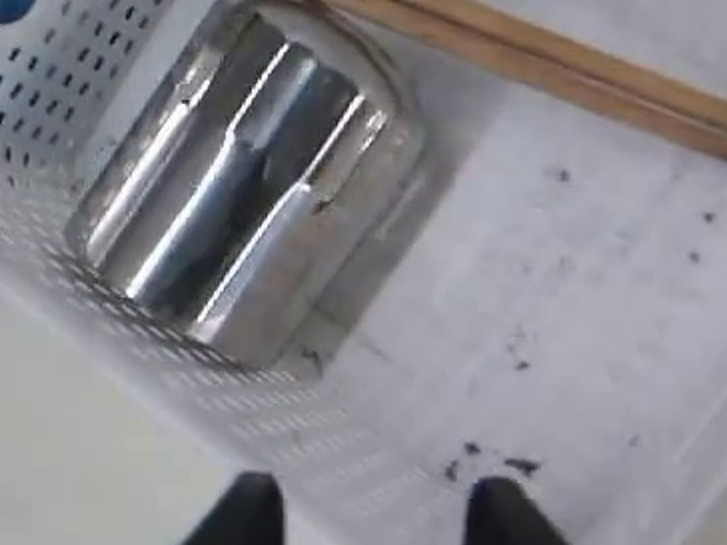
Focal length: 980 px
> Depth to the cup at (246,180), please. Use cm.
23.0
> Quick one: depth of point (646,348) (cm)?
25.7
> Can you estimate how far the cup at (246,180) is from point (450,0) (cm)?
6.2
> For this image, determine the depth of point (540,448). Use cm.
26.2
> What's the depth of point (472,186) in this frame (cm)?
27.5
> Is it more than 10 centimetres from the camera to point (676,380)?
yep
> Which one is less deep in the scene, point (442,58) or point (450,0)?
point (450,0)
